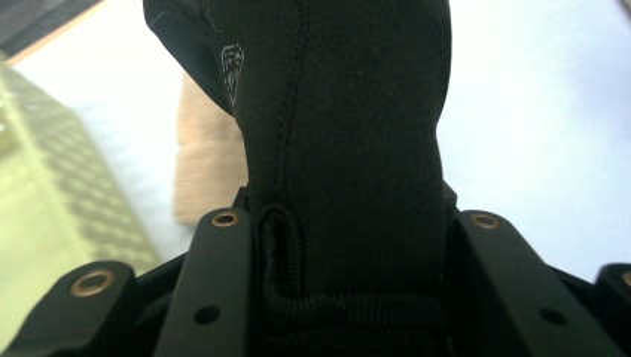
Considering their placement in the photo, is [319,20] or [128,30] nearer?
[319,20]

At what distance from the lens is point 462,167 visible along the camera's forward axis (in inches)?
8.63

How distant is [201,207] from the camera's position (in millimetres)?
200

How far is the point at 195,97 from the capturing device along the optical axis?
0.226 m

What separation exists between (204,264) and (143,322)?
0.052 feet

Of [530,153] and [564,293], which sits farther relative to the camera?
[530,153]

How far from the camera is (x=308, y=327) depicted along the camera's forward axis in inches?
2.57

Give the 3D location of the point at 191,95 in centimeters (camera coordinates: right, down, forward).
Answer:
(-8.9, -5.9, 22.9)

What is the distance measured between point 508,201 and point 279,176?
7.47 inches

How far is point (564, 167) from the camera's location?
0.701 feet

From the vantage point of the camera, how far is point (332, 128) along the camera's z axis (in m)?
0.074

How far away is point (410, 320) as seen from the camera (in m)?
0.067

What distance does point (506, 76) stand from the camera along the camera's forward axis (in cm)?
23.8

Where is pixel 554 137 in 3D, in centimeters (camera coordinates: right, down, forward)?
(16.4, -2.8, 22.0)

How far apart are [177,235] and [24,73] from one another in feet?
0.666

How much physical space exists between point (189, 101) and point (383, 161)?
19.3cm

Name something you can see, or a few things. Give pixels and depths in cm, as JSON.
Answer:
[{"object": "basket", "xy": [46, 216], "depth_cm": 22.1}, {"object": "black glove", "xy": [350, 134], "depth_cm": 7.4}, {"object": "beige glove", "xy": [207, 170], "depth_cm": 20.6}]

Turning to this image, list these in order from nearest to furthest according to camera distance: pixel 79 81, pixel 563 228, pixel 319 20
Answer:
1. pixel 319 20
2. pixel 563 228
3. pixel 79 81
